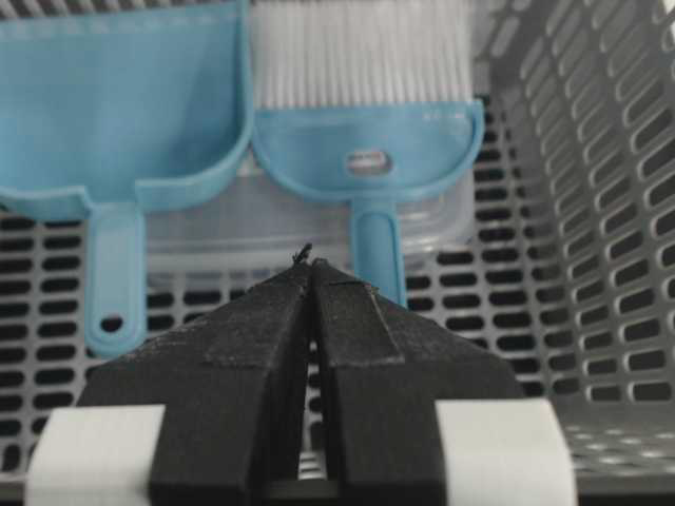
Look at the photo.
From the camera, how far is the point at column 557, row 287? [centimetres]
41.3 cm.
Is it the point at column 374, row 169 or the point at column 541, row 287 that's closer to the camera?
The point at column 374, row 169.
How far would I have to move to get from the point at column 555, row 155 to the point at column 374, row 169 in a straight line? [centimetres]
13.3 cm.
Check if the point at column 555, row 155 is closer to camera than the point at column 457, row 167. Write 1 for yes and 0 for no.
0
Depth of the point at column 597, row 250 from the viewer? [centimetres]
37.4 cm.
